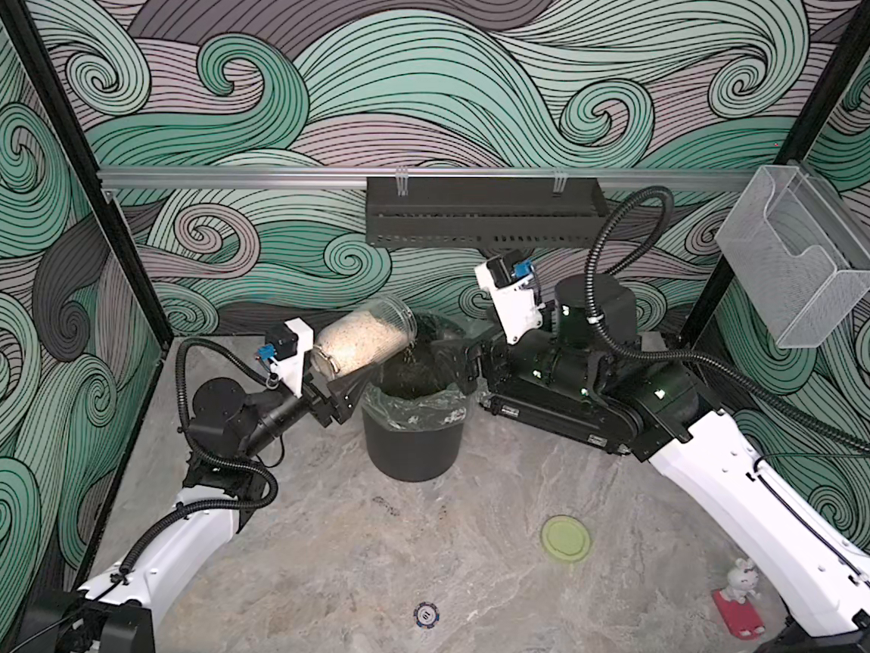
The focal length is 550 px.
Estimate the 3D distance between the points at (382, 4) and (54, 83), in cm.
51.4
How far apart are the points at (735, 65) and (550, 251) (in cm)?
40.9
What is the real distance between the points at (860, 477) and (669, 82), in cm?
67.1
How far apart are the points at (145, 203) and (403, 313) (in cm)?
61.5
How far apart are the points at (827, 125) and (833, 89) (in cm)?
5.3
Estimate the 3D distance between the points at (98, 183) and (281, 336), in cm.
61.2
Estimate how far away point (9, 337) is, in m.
0.792
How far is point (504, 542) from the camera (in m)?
0.926
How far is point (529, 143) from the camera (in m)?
0.939
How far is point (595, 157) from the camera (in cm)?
96.0
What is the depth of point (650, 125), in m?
0.919
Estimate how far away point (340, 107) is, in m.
0.902
